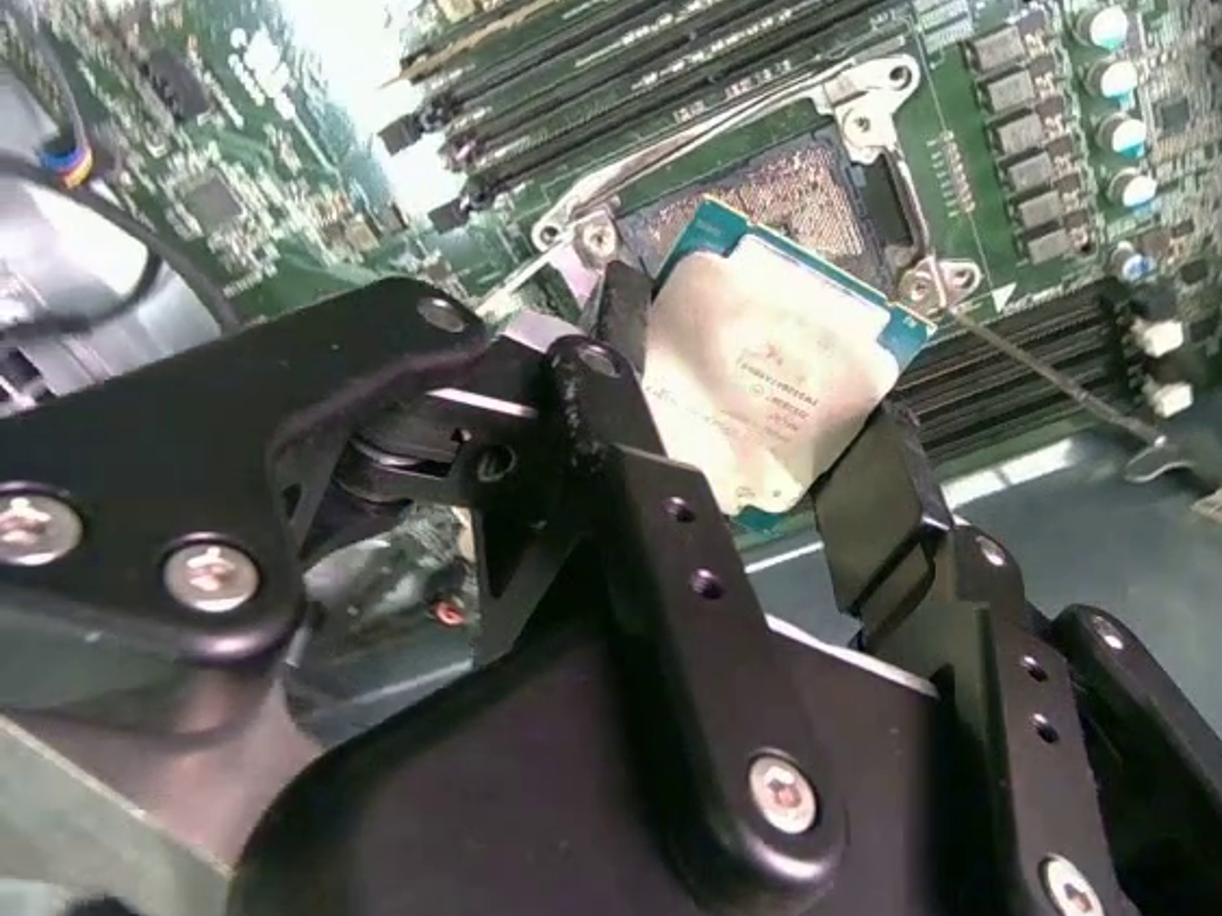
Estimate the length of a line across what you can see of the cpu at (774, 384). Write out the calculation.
Actual size ≈ 4.2 cm
Opposite edges: (650, 309), (856, 434)
Size in pixels = sqrt((856 - 650)^2 + (434 - 309)^2) = 241 px
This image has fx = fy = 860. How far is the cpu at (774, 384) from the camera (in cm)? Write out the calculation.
Depth = focal length * actual size / size in pixels = 860 * 4.2 / 241 = 15.0 cm
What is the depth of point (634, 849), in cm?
6.0
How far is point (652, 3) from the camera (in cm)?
19.3
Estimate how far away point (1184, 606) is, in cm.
20.3
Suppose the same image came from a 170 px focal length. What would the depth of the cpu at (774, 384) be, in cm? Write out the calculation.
Depth = focal length * actual size / size in pixels = 170 * 4.2 / 241 = 3.0 cm
